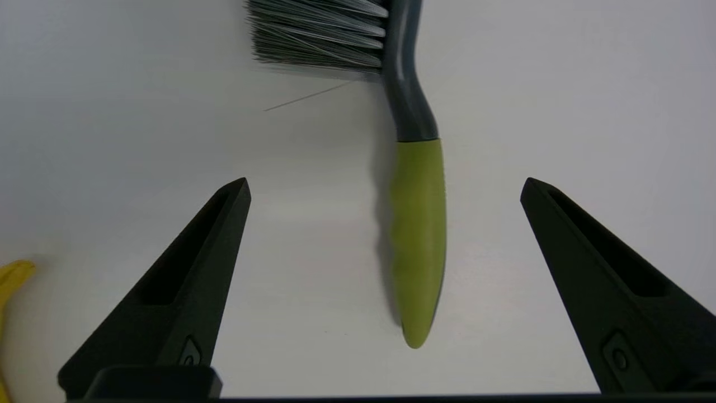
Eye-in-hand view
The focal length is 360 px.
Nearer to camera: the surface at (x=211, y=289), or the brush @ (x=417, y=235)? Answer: The surface at (x=211, y=289)
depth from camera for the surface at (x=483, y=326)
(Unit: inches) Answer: Around 8.7 in
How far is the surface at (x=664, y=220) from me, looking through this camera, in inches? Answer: Around 8.6 in
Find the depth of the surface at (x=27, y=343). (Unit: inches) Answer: Around 7.9 in
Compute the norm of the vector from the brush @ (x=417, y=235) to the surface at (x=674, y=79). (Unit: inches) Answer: Around 6.9 in
